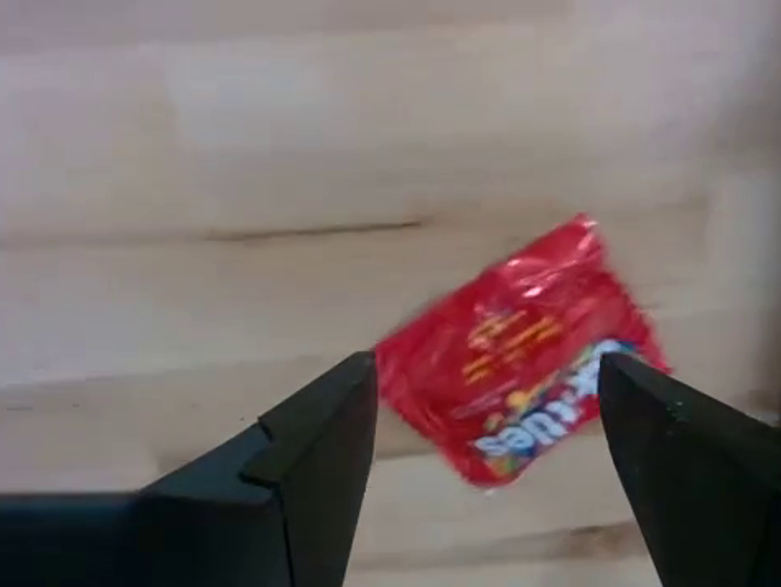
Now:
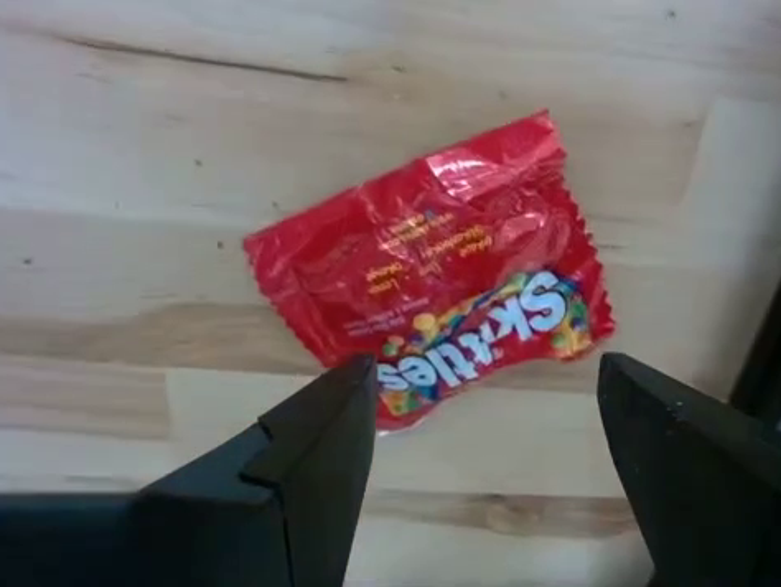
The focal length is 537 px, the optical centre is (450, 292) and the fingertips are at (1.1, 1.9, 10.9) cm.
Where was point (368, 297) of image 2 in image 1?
[466, 386]
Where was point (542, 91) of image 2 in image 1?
[575, 200]
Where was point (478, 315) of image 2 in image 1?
[560, 385]
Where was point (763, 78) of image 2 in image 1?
[746, 154]
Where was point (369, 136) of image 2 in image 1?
[448, 261]
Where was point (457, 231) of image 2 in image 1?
[530, 323]
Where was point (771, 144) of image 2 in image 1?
[767, 200]
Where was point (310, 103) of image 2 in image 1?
[398, 246]
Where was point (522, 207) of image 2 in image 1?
[579, 294]
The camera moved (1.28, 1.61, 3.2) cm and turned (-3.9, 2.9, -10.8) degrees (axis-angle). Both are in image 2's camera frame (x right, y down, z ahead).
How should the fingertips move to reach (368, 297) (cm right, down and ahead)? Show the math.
Same point in image 1: (466, 386)
Lens distortion: small
With the camera's turn undone = (466, 386) rotated by (3.9, -2.9, 10.8) degrees = (425, 348)
Parallax in x = 425 - 368 = 57 px
Pixels from centre = 425 - 450 = -25 px
Depth = (focal length * move right - pixels from centre * move ahead) / parallax = (537 * 1.28 - (-25) * 3.2) / 57 = (687.36 - (-80)) / 57 = 767.36 / 57 = 13.5 cm
Right of the camera = (x - centre x) * depth / focal length = (368 - 450) * 13.5 / 537 = -2.1 cm
Down from the camera = (y - centre y) * depth / focal length = (297 - 292) * 13.5 / 537 = 0.1 cm
Offset = (right, down, depth) - fingertips = (-2.1, 0.1, 13.5) - (1.1, 1.9, 10.9) = (-3.2, -1.8, 2.6) cm
Between the fingers? no
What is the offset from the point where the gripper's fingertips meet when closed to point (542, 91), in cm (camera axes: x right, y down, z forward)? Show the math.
Same point in image 1: (575, 200)
Lens distortion: small
With the camera's turn undone = (575, 200) rotated by (3.9, -2.9, 10.8) degrees = (567, 186)
Parallax in y = 186 - 91 = 95 px
Pixels from centre = 186 - 292 = -106 px
Depth = (focal length * move down - pixels from centre * move ahead) / parallax = (537 * 1.61 - (-106) * 3.2) / 95 = (864.57 - (-339.2)) / 95 = 1203.77 / 95 = 12.7 cm
Right of the camera = (x - centre x) * depth / focal length = (542 - 450) * 12.7 / 537 = 2.2 cm
Down from the camera = (y - centre y) * depth / focal length = (91 - 292) * 12.7 / 537 = -4.8 cm
Offset = (right, down, depth) - fingertips = (2.2, -4.8, 12.7) - (1.1, 1.9, 10.9) = (1.1, -6.7, 1.8) cm
Between the fingers? no
